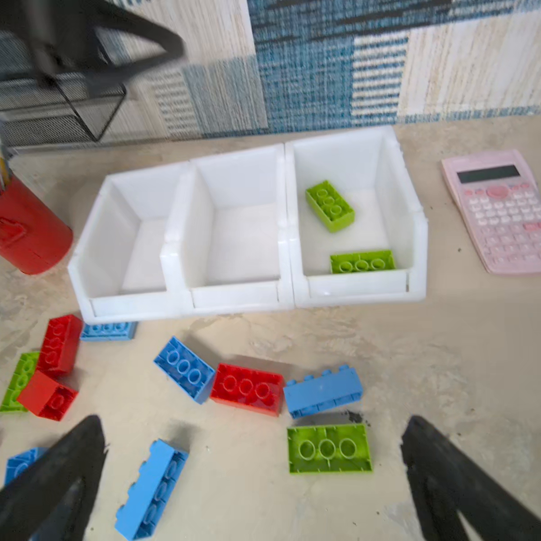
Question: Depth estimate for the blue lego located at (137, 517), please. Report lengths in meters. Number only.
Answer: 0.24

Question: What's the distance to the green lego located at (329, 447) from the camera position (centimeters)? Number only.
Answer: 25

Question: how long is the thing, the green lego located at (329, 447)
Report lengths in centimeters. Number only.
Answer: 6

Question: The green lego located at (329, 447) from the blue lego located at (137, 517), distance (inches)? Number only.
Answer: 6

